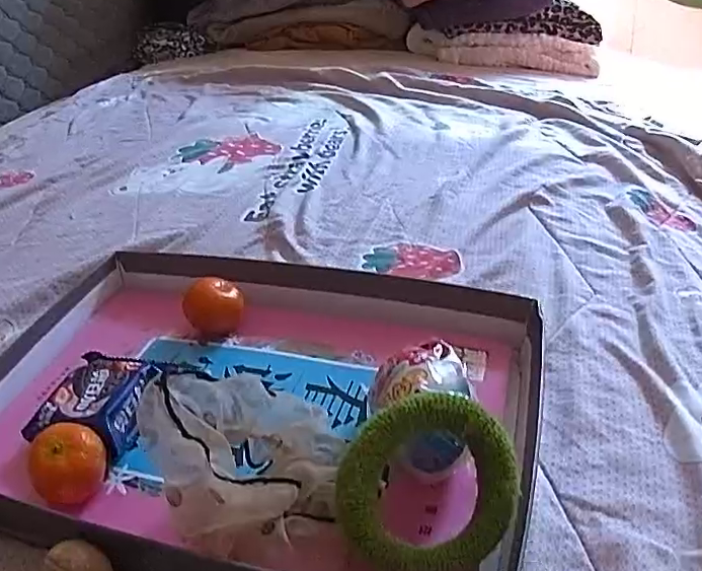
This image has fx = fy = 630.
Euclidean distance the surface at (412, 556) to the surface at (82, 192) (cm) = 52.3
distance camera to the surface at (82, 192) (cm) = 59.7
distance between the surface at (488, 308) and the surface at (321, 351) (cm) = 10.7
